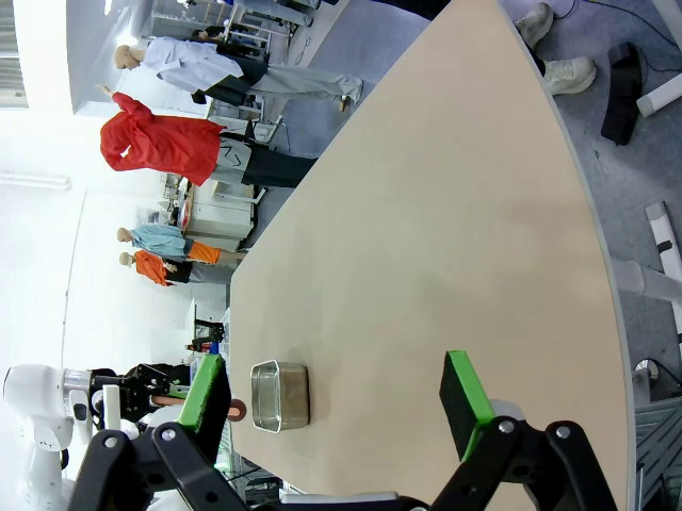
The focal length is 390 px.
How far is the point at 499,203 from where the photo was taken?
0.312 m

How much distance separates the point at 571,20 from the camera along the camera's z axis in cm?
97.4

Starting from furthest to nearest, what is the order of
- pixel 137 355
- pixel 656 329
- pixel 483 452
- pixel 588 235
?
pixel 137 355, pixel 656 329, pixel 588 235, pixel 483 452

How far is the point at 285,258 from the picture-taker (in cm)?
80.0

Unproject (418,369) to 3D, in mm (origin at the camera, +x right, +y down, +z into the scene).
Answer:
(79, 112, 385)

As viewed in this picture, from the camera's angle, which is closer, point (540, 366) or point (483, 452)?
point (483, 452)

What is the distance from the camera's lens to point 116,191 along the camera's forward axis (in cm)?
434.8

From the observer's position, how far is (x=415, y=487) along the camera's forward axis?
35.9 centimetres

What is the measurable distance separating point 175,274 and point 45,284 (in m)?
1.728

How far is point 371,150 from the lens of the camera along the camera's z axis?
0.520 meters

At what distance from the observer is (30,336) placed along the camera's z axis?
10.904ft

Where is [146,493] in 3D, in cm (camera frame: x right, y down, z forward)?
(-5.8, 6.8, 8.8)

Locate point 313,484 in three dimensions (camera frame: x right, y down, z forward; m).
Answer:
(-0.048, 0.374, 0.571)

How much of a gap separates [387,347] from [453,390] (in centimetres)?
32.6

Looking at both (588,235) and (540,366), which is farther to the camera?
(540,366)

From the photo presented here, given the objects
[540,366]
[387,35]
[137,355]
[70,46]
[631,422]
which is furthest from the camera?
[137,355]

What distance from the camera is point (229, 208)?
4.565 m

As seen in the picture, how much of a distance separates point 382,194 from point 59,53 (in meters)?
4.395

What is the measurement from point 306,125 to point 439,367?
3.278m

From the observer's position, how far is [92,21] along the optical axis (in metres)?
2.983

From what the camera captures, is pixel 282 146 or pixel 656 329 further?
pixel 282 146

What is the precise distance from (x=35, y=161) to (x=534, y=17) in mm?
5290

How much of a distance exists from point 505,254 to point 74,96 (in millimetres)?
4916
